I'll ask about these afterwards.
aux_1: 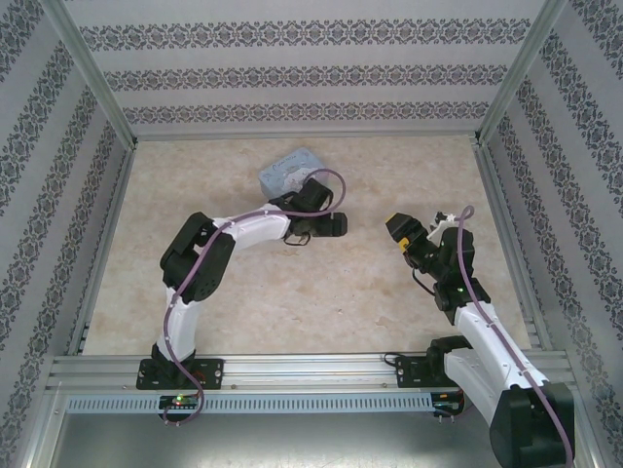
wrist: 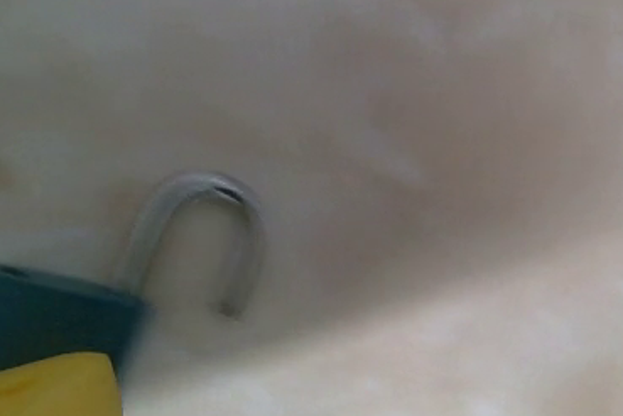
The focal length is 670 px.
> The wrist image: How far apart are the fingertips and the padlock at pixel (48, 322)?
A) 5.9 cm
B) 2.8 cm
A
